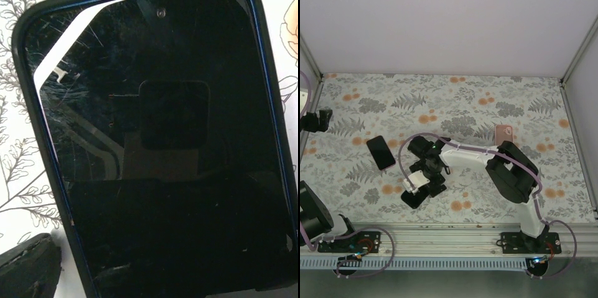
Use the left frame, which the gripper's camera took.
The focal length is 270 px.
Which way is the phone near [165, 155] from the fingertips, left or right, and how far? 0.7 cm left
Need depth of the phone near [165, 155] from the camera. about 9.2 cm
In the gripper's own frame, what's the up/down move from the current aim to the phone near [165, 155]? 3.1 cm up
